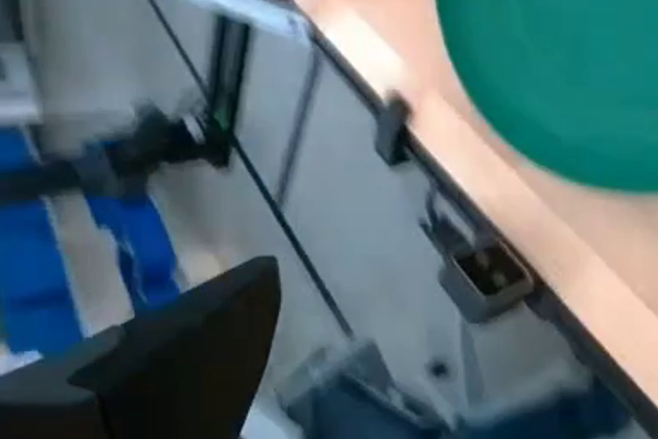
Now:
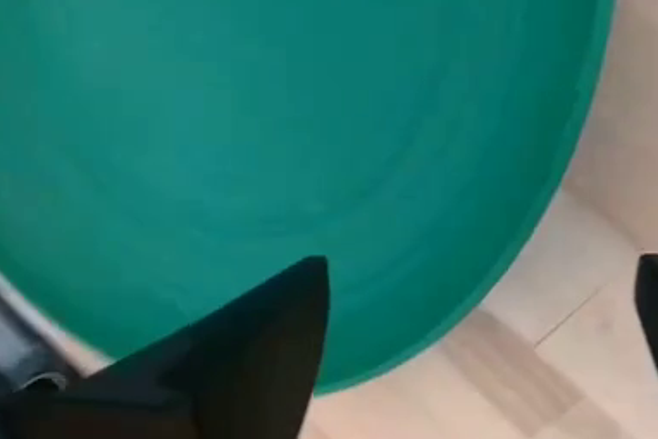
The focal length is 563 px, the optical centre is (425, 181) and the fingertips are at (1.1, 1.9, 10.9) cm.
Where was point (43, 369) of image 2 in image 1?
[486, 244]
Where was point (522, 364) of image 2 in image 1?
out of view
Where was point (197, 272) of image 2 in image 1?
[627, 130]
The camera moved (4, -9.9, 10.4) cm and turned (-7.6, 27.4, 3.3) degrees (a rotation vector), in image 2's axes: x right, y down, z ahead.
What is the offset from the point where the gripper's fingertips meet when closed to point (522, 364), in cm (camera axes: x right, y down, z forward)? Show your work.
Same point in image 1: out of view, so can't triangulate
Depth by eye ≈ 16.9 cm
Right of the camera = (x - centre x) × depth / focal length = (522 - 425) × 16.9 / 563 = 2.9 cm
Down from the camera = (y - centre y) × depth / focal length = (364 - 181) × 16.9 / 563 = 5.5 cm
Offset = (right, down, depth) - fingertips = (2.9, 5.5, 16.9) - (1.1, 1.9, 10.9) = (1.8, 3.6, 6.0) cm
Between the fingers? no
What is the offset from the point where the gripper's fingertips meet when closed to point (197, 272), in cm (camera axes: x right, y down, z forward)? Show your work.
Same point in image 1: (627, 130)
Lens distortion: small
Corrected for the turn = (627, 130) rotated by (7.6, -27.4, -3.3) degrees = (345, 53)
Disparity in y = 53 - 272 = -219 px
Pixels from centre = 53 - 181 = -128 px
Depth = (focal length × move down - pixels from centre × move ahead) / disparity = (563 × (-9.9) - (-128) × 10.4) / (-219) = (-5573.7 - (-1331.2)) / (-219) = -4242.5 / (-219) = 19.4 cm
Right of the camera = (x - centre x) × depth / focal length = (197 - 425) × 19.4 / 563 = -7.9 cm
Down from the camera = (y - centre y) × depth / focal length = (272 - 181) × 19.4 / 563 = 3.1 cm
Offset = (right, down, depth) - fingertips = (-7.9, 3.1, 19.4) - (1.1, 1.9, 10.9) = (-9.0, 1.2, 8.5) cm
Between the fingers? no
